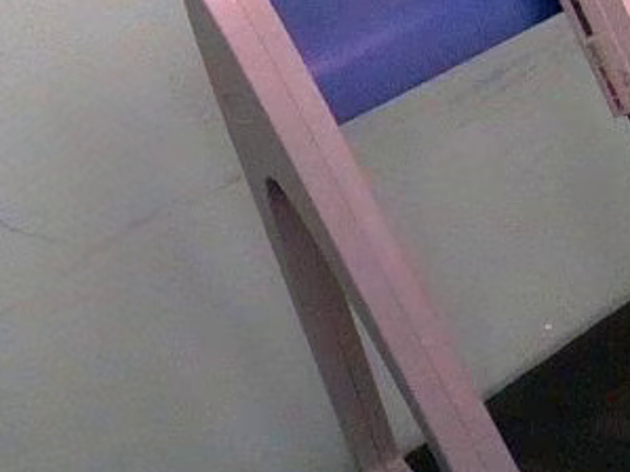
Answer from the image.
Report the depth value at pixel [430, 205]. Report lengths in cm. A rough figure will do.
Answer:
43cm
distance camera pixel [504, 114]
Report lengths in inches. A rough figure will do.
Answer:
17in
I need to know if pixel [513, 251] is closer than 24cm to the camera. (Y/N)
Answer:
N
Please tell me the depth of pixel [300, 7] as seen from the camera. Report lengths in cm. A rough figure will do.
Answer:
19cm
